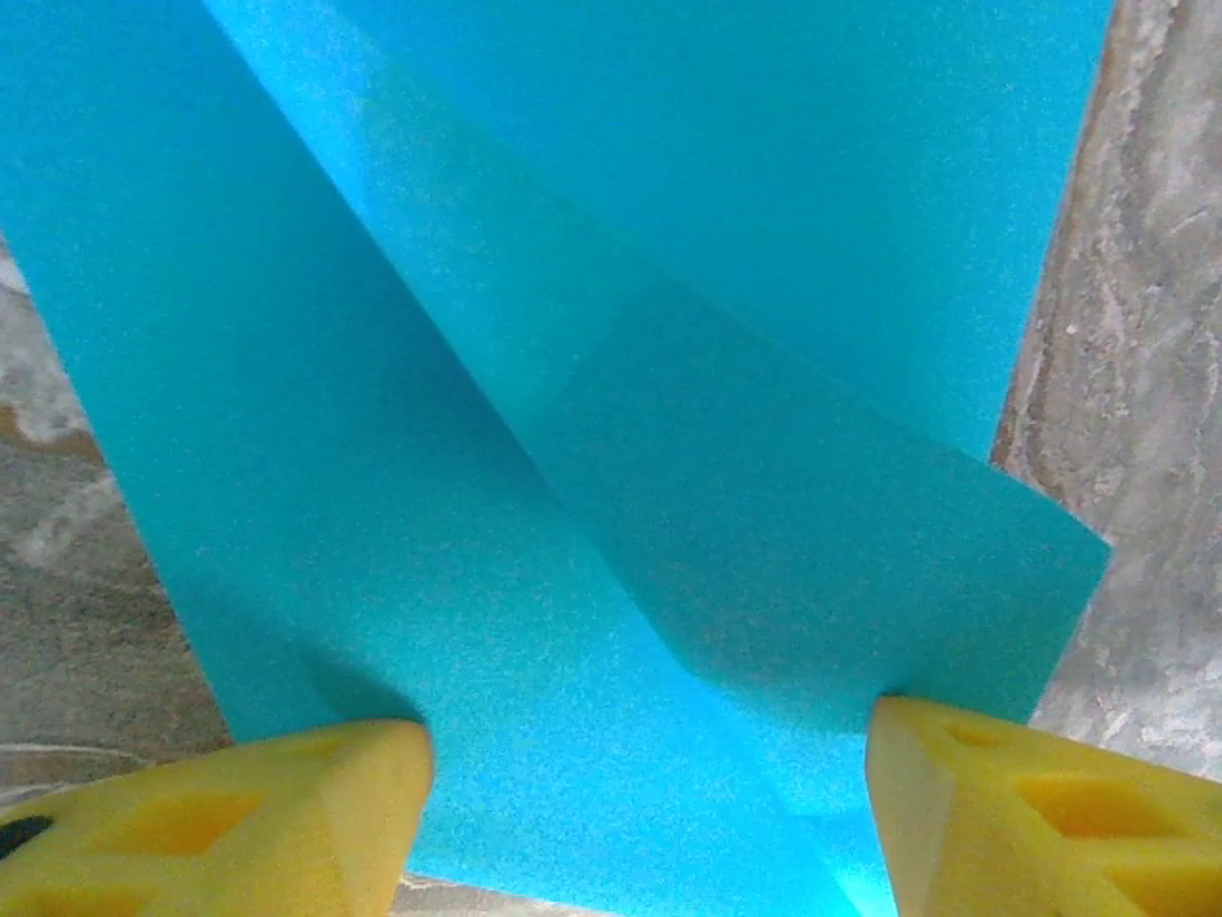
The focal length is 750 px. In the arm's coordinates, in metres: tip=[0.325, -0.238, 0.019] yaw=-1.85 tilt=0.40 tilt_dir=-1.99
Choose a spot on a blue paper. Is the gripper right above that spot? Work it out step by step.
Blue paper: pixel (363, 543)
Going straight down, the gripper lands at: (623, 726)
Error right in the picture ~ -0.026 m
Error up in the picture ~ 0.034 m
Picture right, in the arm's axes = (cos(yaw), sin(yaw)) = (cos(-1.85), sin(-1.85)) = (-0.276, -0.961)
Picture up, in the arm's axes = (-sin(yaw), cos(yaw)) = (0.961, -0.276)
Move = error right * picture right + error up * picture up = -0.026 * (-0.276, -0.961) + 0.034 * (0.961, -0.276) = (0.040, 0.016) m
Goal = tip + move = (0.325, -0.238) + (0.040, 0.016) = (0.365, -0.222) m
Length of the move = sqrt(0.040**2 + 0.016**2) = 0.043 m
Lined up (within 0.02 m)? 0.043 >= 0.02, so no
